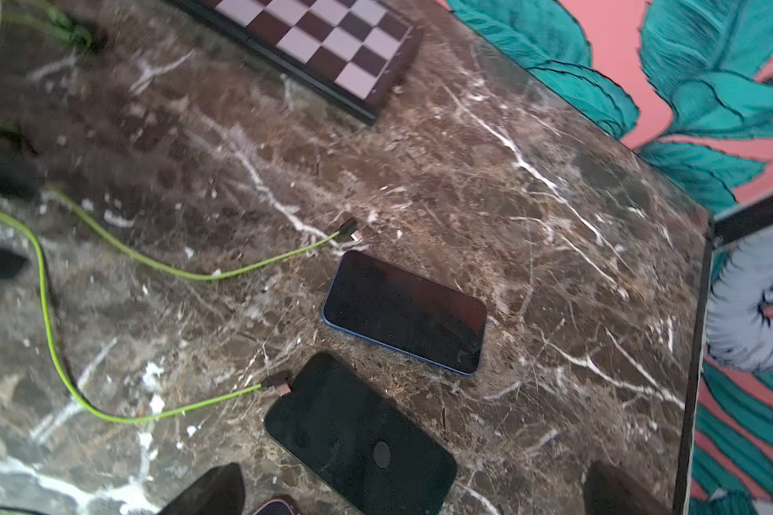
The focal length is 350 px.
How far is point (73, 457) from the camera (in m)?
0.227
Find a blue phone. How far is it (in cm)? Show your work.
Pixel: (388, 305)
Edges: (331, 283), (482, 341)
Size in pixels = √((482 − 331)² + (341 − 283)²) = 162 px
True size ≈ 14.6 cm
Depth = focal length × true size ÷ size in pixels = 350 × 14.6 ÷ 162 = 31.5 cm
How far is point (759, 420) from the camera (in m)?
0.389
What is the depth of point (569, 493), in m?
0.319
